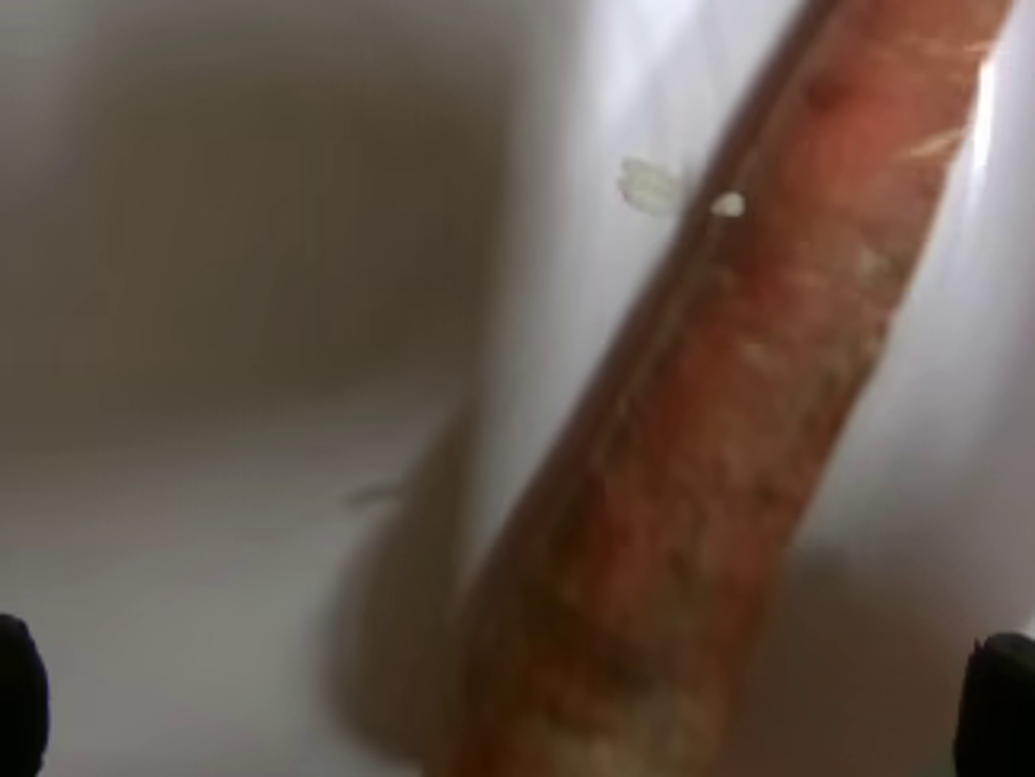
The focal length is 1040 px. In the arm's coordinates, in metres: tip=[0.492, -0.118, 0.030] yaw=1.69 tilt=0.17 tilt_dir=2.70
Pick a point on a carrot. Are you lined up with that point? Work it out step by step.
Carrot: pixel (625, 581)
Going straight down, the gripper lands at: (488, 605)
Error right in the picture ≈ 0.013 m
Error up in the picture ≈ 0.007 m
Picture right, in the arm's axes = (cos(yaw), sin(yaw)) = (cos(1.69), sin(1.69)) = (-0.119, 0.993)
Picture up, in the arm's axes = (-sin(yaw), cos(yaw)) = (-0.993, -0.119)
Move = error right * picture right + error up * picture up = 0.013 * (-0.119, 0.993) + 0.007 * (-0.993, -0.119) = (-0.008, 0.012) m
Target = tip + move = (0.492, -0.118) + (-0.008, 0.012) = (0.484, -0.106) m
Distance to move = sqrt((-0.008)^2 + 0.012^2) = 0.014 m
Lined up (within 0.02 m)? 0.014 < 0.02, so yes
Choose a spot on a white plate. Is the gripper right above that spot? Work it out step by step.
White plate: pixel (62, 62)
Going straight down, the gripper lands at: (488, 605)
Error right in the picture ≈ -0.041 m
Error up in the picture ≈ 0.053 m
Picture right, in the arm's axes = (cos(yaw), sin(yaw)) = (cos(1.69), sin(1.69)) = (-0.119, 0.993)
Picture up, in the arm's axes = (-sin(yaw), cos(yaw)) = (-0.993, -0.119)
Move = error right * picture right + error up * picture up = -0.041 * (-0.119, 0.993) + 0.053 * (-0.993, -0.119) = (-0.048, -0.047) m
Target = tip + move = (0.492, -0.118) + (-0.048, -0.047) = (0.444, -0.165) m
Distance to move = sqrt((-0.048)^2 + (-0.047)^2) = 0.067 m
Lined up (within 0.02 m)? 0.067 >= 0.02, so no
